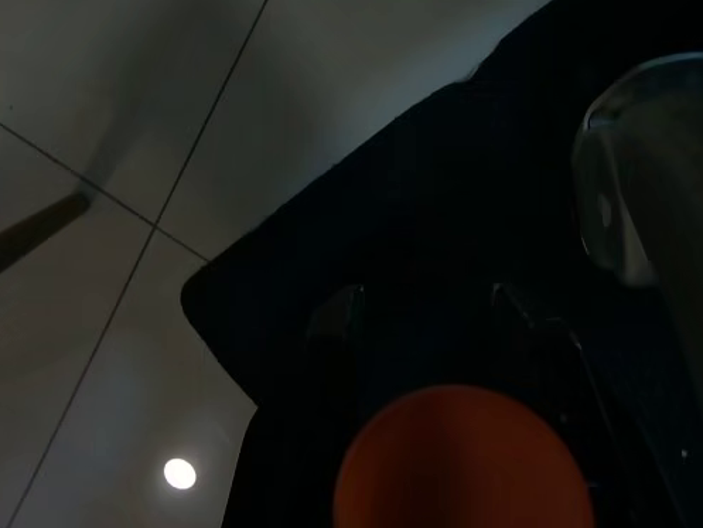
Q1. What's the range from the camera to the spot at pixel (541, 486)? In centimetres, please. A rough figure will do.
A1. 7 cm

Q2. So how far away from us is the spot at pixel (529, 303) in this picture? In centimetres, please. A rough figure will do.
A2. 10 cm

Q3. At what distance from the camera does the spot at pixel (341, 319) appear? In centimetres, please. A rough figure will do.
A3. 10 cm

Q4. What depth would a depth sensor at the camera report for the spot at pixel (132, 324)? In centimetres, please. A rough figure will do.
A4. 67 cm

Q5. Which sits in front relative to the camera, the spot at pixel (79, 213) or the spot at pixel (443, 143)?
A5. The spot at pixel (443, 143)

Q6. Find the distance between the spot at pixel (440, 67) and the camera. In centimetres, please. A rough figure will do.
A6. 51 cm

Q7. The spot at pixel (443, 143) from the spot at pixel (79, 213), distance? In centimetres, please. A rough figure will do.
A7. 40 cm

